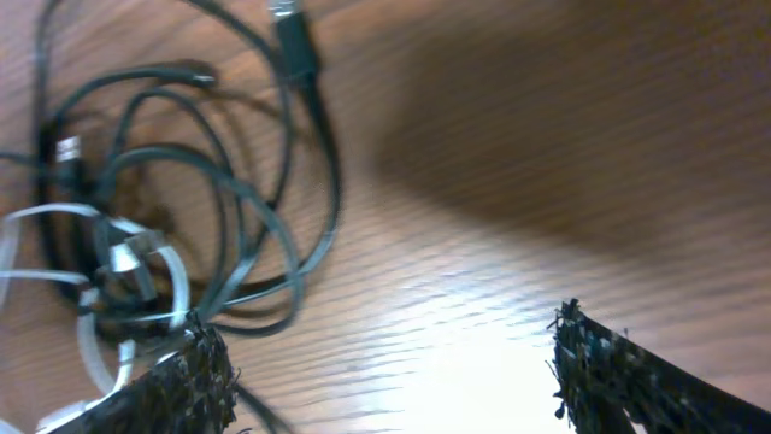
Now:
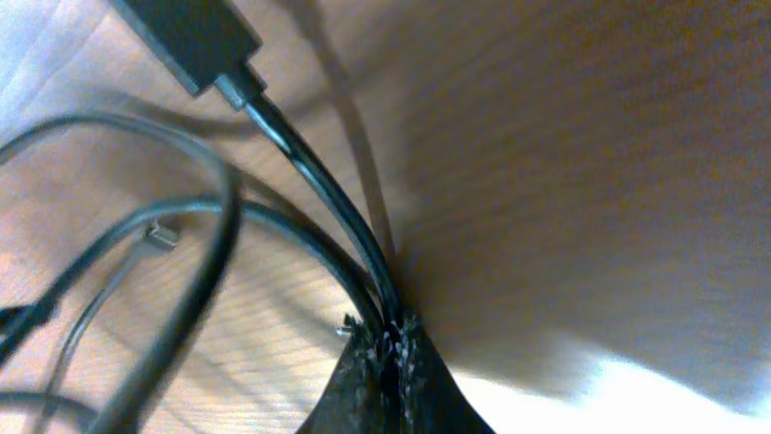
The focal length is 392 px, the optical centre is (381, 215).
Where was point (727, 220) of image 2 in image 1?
[383, 254]
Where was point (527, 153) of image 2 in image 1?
[324, 224]
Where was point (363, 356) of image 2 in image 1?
on the gripper
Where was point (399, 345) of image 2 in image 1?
on the gripper
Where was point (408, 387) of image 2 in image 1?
on the gripper
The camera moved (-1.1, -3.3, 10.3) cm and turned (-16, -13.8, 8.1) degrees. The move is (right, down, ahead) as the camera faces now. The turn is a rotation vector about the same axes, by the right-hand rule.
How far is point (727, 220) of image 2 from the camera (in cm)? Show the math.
In image 1: (383, 254)
Lens distortion: small
Without the rotation = (383, 254) rotated by (16, 13.8, -8.1) degrees = (478, 135)
Shift in x = 478 - 727 = -249 px
Pixels from centre = 478 - 381 = 97 px
Depth = (focal length * move right - pixels from centre * move ahead) / shift = (392 * (-1.1) - 97 * 10.3) / (-249) = (-431.2 - 999.1) / (-249) = -1430.3 / (-249) = 5.7 cm
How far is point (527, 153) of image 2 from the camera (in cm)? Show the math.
In image 1: (324, 224)
Lens distortion: small
Without the rotation = (324, 224) rotated by (16, 13.8, -8.1) degrees = (413, 114)
Shift in x = 413 - 527 = -114 px
Pixels from centre = 413 - 381 = 32 px
Depth = (focal length * move right - pixels from centre * move ahead) / shift = (392 * (-1.1) - 32 * 10.3) / (-114) = (-431.2 - 329.6) / (-114) = -760.8 / (-114) = 6.7 cm
